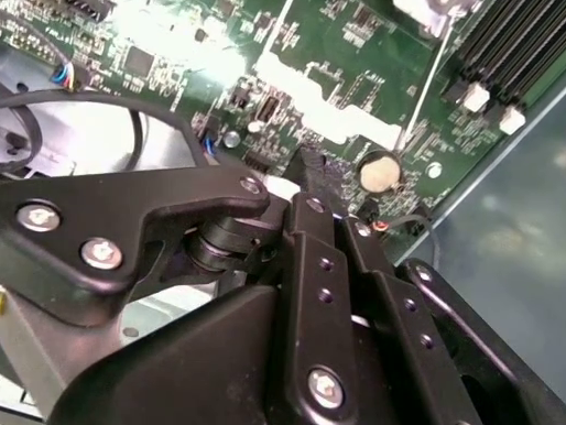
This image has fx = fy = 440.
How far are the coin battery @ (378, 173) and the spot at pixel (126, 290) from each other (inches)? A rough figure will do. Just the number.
6
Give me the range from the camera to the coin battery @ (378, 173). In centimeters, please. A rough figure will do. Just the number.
21
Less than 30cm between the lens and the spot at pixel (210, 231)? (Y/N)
Y
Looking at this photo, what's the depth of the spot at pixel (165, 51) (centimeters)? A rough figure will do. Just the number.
19
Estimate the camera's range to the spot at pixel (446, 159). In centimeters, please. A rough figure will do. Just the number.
21
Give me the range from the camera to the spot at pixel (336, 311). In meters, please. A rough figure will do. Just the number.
0.08
